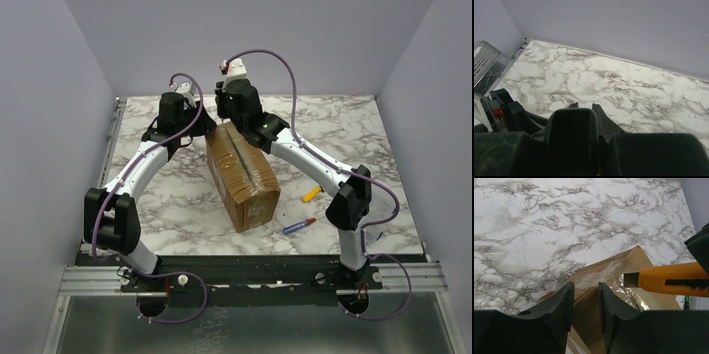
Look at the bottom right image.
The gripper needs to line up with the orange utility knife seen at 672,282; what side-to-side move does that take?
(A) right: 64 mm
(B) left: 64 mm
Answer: (A) right: 64 mm
